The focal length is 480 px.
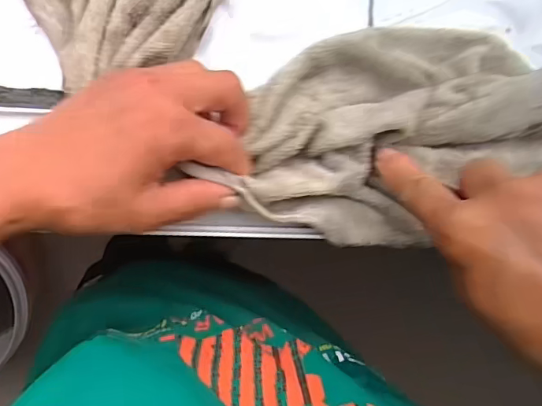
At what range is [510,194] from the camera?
23.0cm

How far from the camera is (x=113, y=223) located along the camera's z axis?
0.735 feet

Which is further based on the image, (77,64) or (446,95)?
(446,95)

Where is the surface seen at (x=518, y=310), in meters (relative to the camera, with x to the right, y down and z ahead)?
(0.103, 0.044, 0.229)

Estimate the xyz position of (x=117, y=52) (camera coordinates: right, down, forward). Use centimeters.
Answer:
(-9.1, -9.0, 27.2)

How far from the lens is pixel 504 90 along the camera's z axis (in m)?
0.336

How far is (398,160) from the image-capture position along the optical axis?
296mm

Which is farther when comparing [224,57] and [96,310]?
[96,310]

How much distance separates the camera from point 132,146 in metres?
0.218

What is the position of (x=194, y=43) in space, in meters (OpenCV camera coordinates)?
(-0.049, -0.102, 0.297)

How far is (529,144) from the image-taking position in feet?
1.157

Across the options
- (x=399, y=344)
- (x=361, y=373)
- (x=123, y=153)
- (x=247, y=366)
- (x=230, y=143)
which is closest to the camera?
(x=123, y=153)

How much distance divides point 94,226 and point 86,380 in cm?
7.7

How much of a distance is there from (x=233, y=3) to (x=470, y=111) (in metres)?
0.167

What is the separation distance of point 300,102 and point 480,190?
0.365 feet

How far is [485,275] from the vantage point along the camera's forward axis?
23.1 cm

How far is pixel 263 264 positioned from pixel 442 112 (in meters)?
0.965

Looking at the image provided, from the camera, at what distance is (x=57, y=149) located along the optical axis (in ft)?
0.695

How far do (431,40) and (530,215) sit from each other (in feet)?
0.505

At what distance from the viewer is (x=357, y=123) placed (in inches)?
11.58

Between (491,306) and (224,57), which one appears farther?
(224,57)

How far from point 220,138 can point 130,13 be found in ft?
0.339

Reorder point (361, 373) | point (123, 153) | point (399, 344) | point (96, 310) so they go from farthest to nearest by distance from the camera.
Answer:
point (399, 344) → point (96, 310) → point (361, 373) → point (123, 153)
